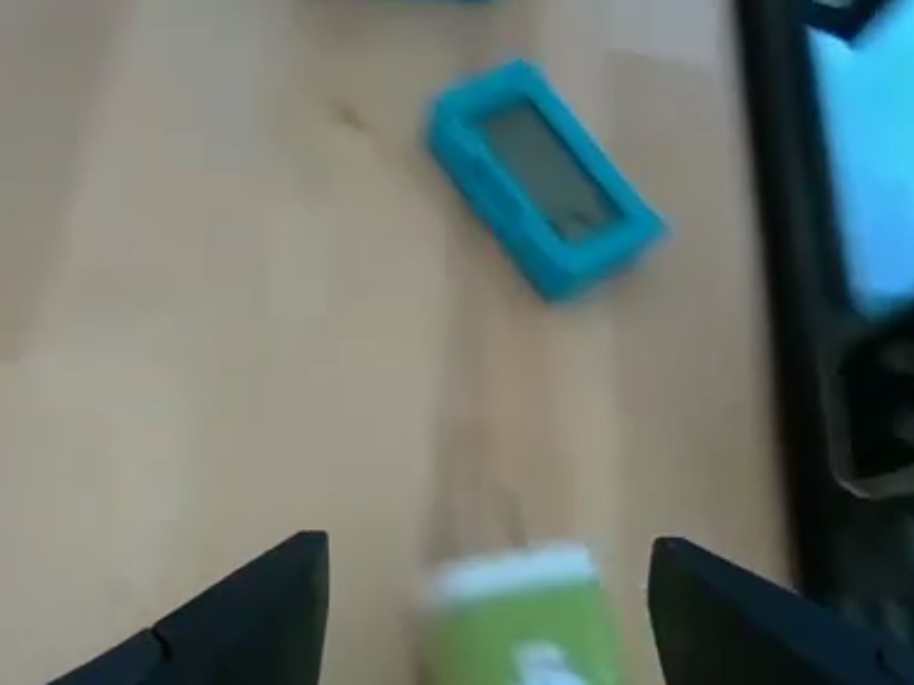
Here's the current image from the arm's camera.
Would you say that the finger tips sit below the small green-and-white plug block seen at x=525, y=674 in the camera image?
No.
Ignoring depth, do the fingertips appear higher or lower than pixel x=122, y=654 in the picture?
Higher.
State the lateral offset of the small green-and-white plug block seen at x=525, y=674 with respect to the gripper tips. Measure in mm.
10mm right.
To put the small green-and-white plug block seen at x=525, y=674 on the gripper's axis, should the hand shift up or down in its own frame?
Down.
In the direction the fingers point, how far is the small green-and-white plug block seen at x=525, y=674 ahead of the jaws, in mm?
Approx. 22mm.
